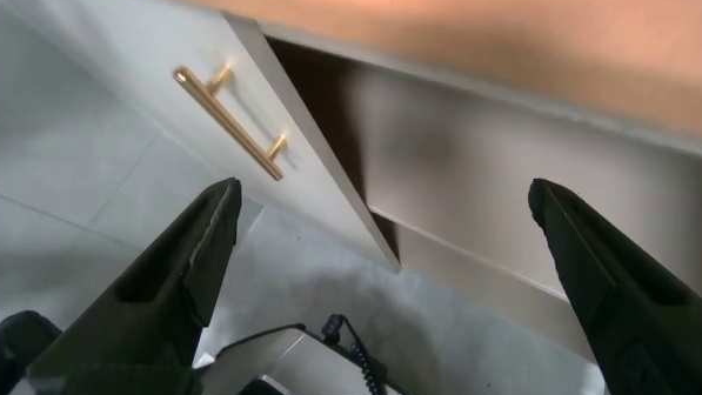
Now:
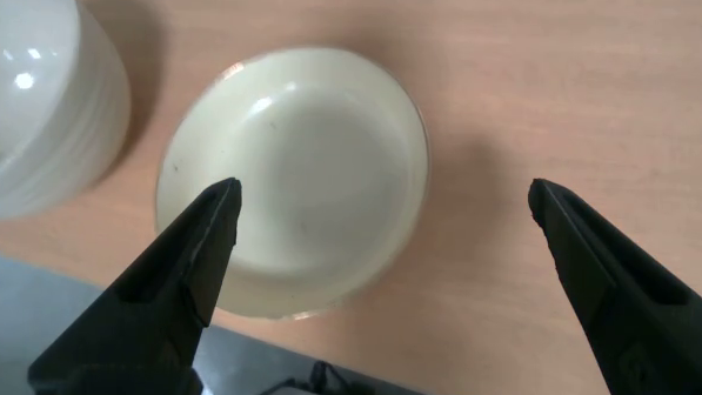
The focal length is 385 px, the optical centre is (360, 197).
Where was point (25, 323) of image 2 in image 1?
[59, 170]
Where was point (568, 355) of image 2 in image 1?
out of view
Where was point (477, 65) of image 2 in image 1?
out of view
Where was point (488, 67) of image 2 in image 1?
out of view
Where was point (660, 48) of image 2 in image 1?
out of view
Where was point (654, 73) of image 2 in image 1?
out of view
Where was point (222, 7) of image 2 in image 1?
out of view
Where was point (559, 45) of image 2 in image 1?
out of view
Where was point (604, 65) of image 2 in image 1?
out of view
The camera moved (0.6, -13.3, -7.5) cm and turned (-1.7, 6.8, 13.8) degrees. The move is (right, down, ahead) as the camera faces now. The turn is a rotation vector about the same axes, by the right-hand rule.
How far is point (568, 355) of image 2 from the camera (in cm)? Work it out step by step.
In image 1: out of view, so can't triangulate
Estimated depth ≈ 17.7 cm
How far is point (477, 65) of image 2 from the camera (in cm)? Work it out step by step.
In image 1: out of view, so can't triangulate
Estimated depth ≈ 24.9 cm
